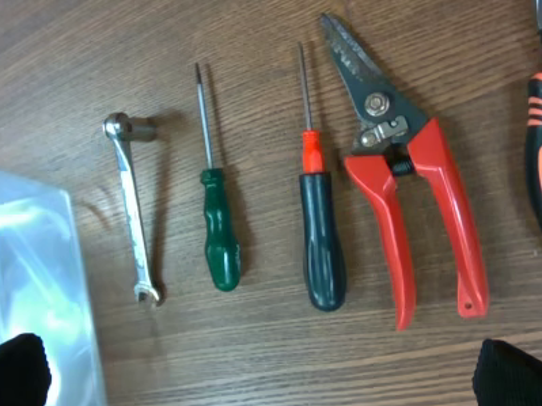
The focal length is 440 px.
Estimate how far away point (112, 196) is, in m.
0.304
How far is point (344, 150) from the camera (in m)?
0.244
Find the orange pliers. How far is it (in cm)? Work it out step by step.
Location: (398, 148)
Endpoints: (354, 181), (448, 150)
Size in pixels = √((448 − 354)² + (181 − 150)²) = 99 px
True size ≈ 4.7 cm
Depth = focal length × true size ÷ size in pixels = 440 × 4.7 ÷ 99 = 20.9 cm
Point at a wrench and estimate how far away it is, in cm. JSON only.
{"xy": [124, 129], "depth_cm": 26.1}
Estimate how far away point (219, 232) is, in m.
0.257
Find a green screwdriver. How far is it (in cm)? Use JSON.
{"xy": [220, 245], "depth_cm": 25.6}
